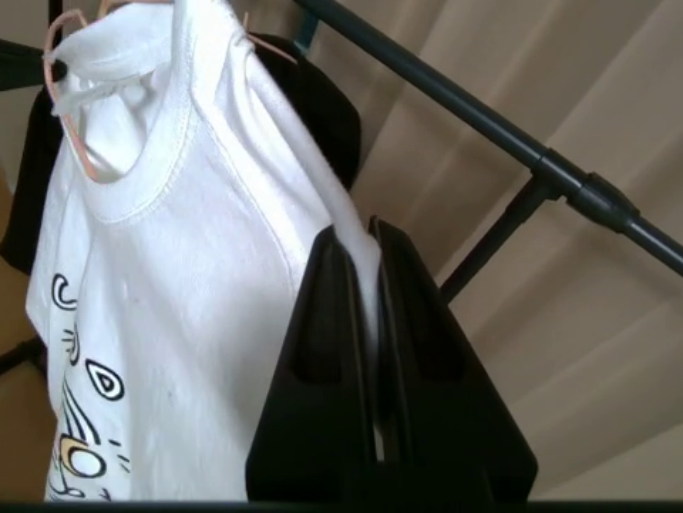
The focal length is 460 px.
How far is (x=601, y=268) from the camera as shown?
63.1 centimetres

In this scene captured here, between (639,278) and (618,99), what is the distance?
0.776 ft

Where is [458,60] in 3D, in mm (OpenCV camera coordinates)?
(152, -254, 597)

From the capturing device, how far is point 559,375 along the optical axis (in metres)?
0.763

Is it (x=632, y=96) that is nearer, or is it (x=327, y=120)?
(x=632, y=96)

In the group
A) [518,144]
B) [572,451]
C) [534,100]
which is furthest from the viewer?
[572,451]

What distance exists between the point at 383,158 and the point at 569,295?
35.5 centimetres

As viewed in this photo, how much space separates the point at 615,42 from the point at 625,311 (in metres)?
0.352

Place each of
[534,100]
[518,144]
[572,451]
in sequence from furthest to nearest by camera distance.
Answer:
1. [572,451]
2. [534,100]
3. [518,144]

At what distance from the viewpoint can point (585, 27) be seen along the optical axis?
1.646ft

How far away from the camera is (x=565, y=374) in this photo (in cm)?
75.6

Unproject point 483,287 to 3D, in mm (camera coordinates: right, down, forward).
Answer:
(235, 51, 767)

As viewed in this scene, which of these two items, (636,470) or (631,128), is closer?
(631,128)

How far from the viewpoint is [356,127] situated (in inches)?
28.79

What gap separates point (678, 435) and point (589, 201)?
51.3cm

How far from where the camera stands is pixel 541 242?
26.43 inches

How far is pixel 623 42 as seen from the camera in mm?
489

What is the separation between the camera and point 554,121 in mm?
567

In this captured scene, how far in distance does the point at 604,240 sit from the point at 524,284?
142mm

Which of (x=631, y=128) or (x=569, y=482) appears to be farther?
(x=569, y=482)

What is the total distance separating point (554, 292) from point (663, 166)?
0.781ft

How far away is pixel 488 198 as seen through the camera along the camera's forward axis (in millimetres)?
680

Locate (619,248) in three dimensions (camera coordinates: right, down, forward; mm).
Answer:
(361, -10, 602)
